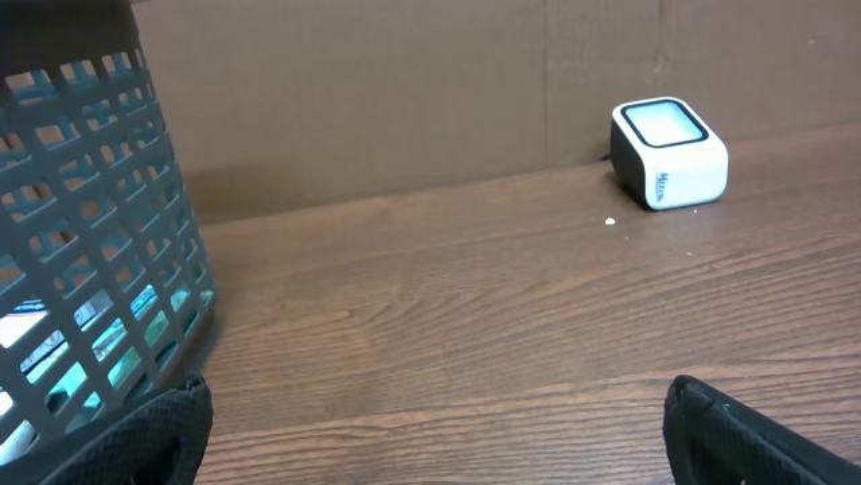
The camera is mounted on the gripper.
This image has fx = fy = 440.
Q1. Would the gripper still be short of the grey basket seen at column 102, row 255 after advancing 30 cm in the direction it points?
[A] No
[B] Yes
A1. [A]

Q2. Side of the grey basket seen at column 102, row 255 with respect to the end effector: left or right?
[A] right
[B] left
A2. [B]

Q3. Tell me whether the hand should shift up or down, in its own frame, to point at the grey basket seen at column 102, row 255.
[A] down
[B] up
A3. [A]

